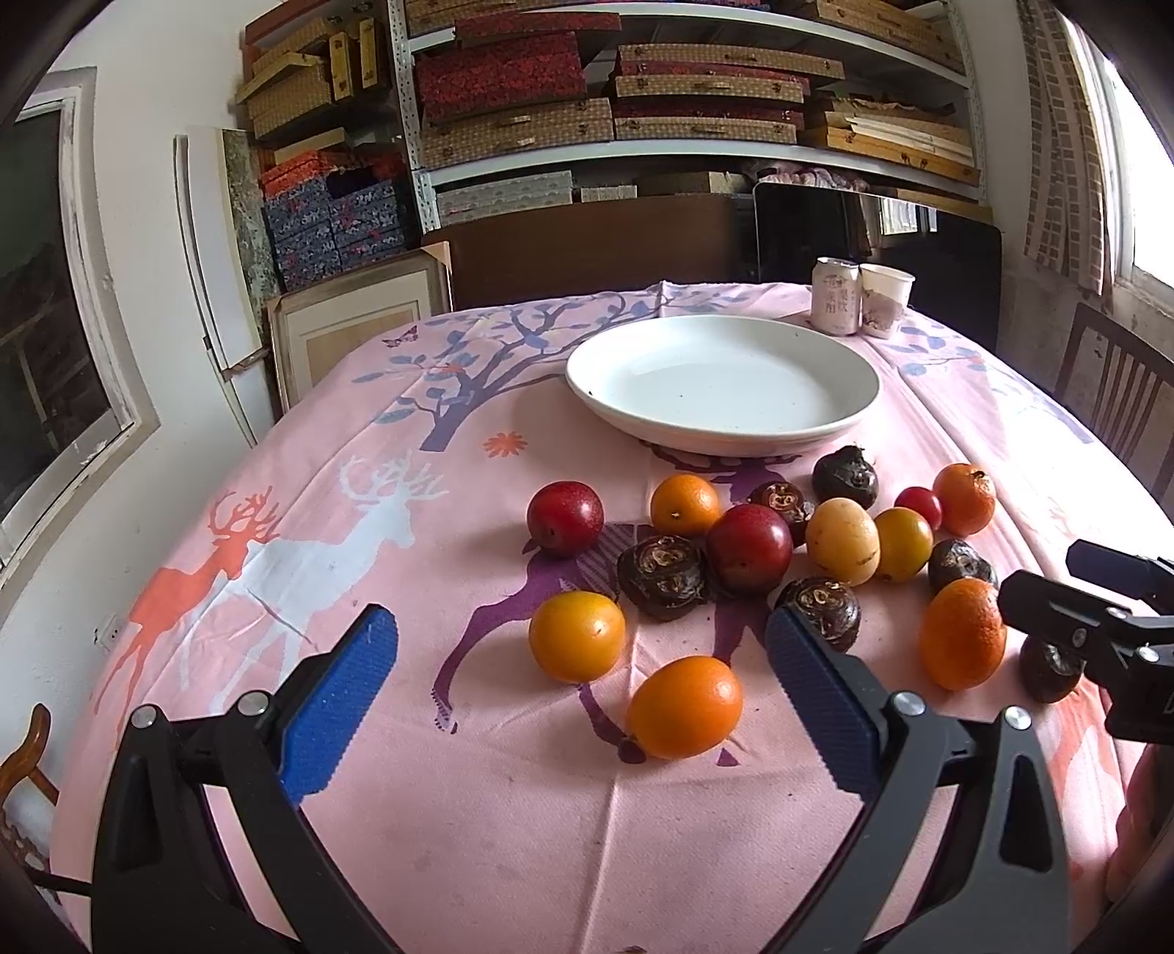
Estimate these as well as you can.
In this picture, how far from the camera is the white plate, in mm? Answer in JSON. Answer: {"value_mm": 359}
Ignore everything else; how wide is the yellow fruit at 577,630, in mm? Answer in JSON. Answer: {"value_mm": 36}
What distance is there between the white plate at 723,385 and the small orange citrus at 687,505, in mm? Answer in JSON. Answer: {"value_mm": 183}
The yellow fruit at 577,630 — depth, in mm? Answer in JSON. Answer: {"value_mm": 160}
